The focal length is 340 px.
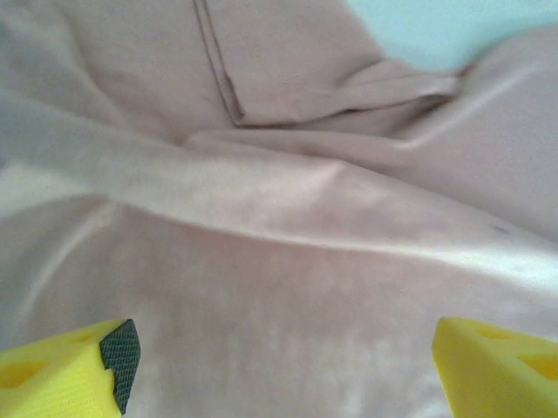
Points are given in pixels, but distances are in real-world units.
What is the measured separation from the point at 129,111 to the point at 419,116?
150 mm

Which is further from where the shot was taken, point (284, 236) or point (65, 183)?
point (284, 236)

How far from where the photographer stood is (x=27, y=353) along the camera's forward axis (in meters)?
0.073

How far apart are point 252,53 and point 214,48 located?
0.058ft

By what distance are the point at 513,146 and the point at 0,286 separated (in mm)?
282

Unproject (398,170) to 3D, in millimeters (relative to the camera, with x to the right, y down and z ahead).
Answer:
(65, -21, 189)

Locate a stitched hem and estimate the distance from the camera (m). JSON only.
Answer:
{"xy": [219, 78], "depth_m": 0.154}

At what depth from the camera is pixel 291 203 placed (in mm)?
169

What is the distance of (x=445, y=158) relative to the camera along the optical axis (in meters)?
0.200

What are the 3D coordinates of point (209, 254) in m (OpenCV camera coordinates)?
(-0.032, 0.021, 0.157)

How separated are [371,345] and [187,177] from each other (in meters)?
0.135

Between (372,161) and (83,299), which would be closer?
(83,299)

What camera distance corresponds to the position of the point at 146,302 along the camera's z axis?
0.149 m

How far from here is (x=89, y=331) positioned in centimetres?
8.4

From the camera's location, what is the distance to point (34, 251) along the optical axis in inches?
5.29

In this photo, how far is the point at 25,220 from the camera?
13.3cm

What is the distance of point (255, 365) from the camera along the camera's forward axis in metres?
0.168

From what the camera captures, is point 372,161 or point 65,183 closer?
point 65,183
